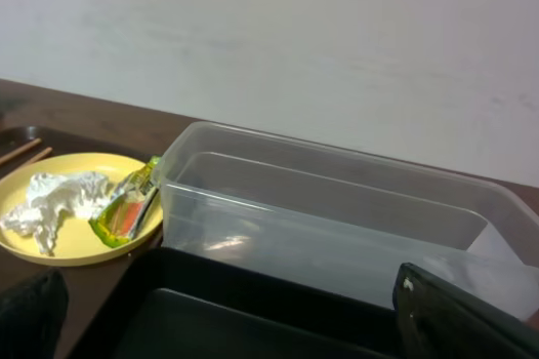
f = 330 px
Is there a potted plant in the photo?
No, there is not.
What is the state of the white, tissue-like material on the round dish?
Crumpled.
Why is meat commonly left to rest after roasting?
Resting allows the juices to redistribute, so that less liquid is lost when the meat is carved.
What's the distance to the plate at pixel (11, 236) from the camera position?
roughly 31.5 centimetres
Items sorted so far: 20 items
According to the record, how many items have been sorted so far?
20 items.
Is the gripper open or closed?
The gripper is open, with its two dark fingers set wide apart.
